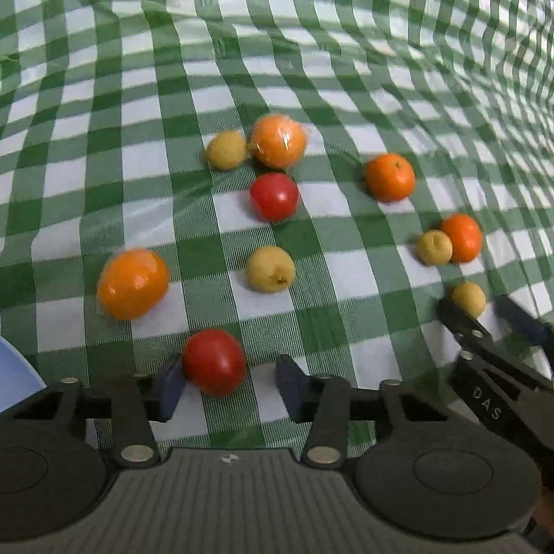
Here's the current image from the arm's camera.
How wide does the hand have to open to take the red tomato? 3.3 cm.
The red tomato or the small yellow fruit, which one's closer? The red tomato.
